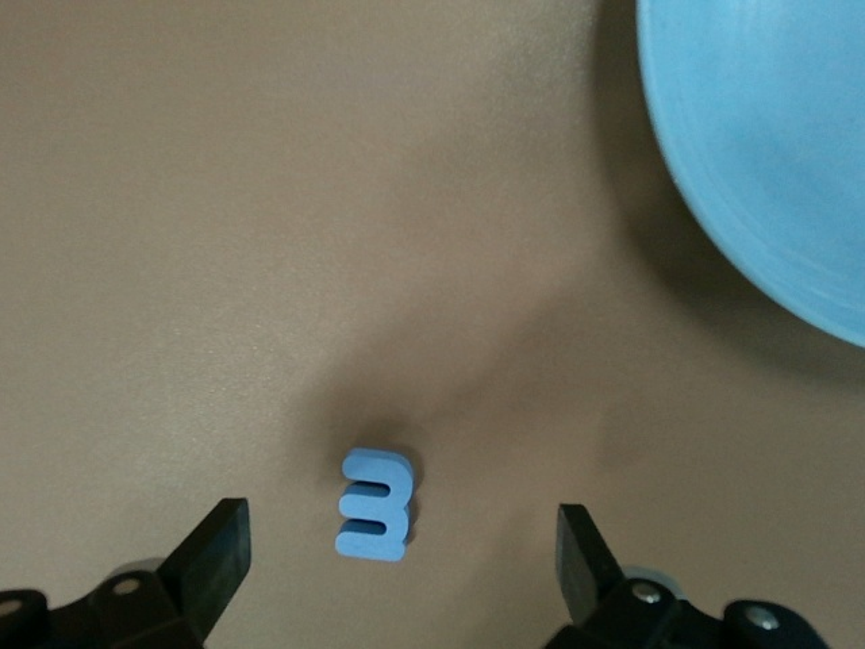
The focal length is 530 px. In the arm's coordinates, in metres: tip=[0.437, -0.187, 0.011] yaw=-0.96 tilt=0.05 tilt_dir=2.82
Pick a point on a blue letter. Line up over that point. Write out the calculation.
Blue letter: at (372, 505)
Going straight down, the gripper lands at: (407, 512)
Gap right in the picture ≈ -0.012 m
Gap up in the picture ≈ 0.002 m
Picture right, in the arm's axes = (cos(yaw), sin(yaw)) = (cos(-0.96), sin(-0.96)) = (0.574, -0.819)
Picture up, in the arm's axes = (-sin(yaw), cos(yaw)) = (0.819, 0.574)
Move = gap right × picture right + gap up × picture up = -0.012 × (0.574, -0.819) + 0.002 × (0.819, 0.574) = (-0.005, 0.011) m
Target = tip + move = (0.437, -0.187) + (-0.005, 0.011) = (0.432, -0.176) m
Distance to move = √((-0.005)² + 0.011²) = 0.012 m
Lined up already (within 0.02 m)? 0.012 < 0.02, so yes
